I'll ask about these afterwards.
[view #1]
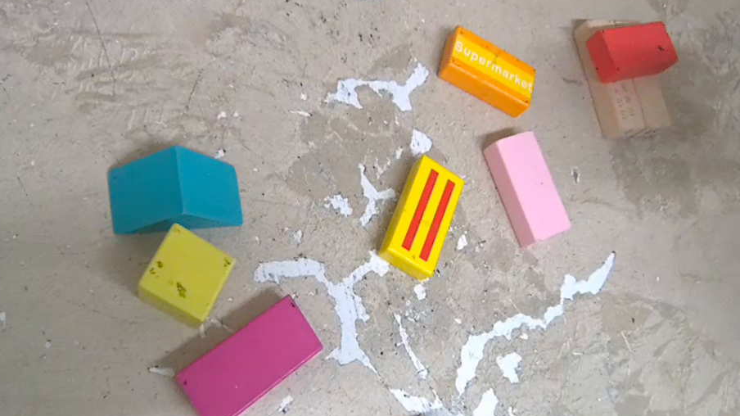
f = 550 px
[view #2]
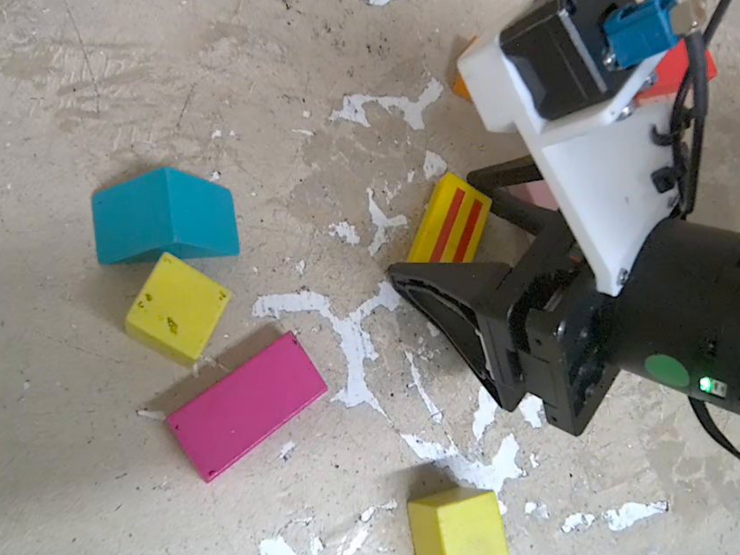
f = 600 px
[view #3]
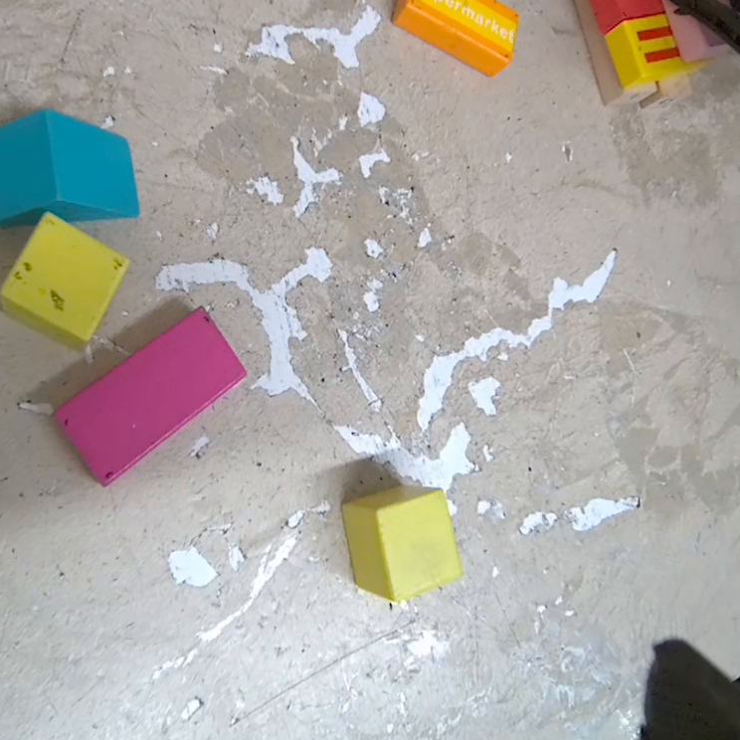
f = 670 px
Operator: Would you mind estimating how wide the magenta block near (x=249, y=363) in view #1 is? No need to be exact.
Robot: Maybe 3 centimeters.
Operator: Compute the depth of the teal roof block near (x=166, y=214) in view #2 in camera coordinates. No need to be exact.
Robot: Roughly 23 centimeters from the viewpoint.
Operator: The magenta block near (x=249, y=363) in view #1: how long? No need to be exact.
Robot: Somewhere around 6 centimeters.
